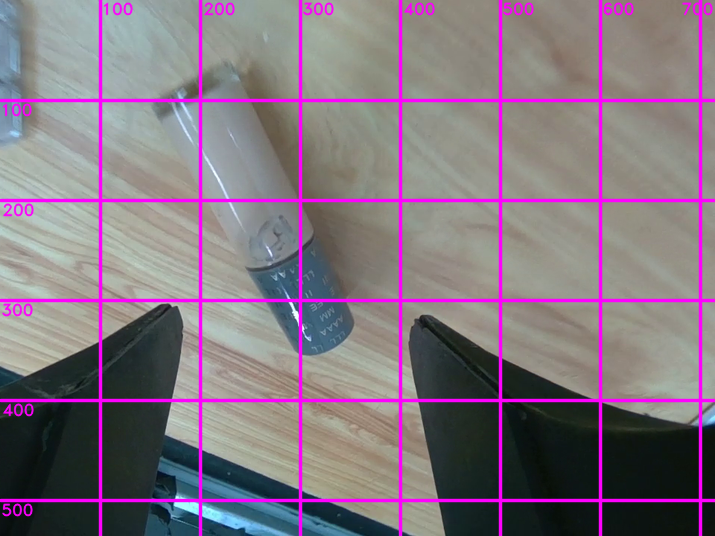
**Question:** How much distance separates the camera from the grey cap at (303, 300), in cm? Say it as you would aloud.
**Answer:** nineteen centimetres

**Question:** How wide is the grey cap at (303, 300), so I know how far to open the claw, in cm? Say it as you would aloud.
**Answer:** three centimetres

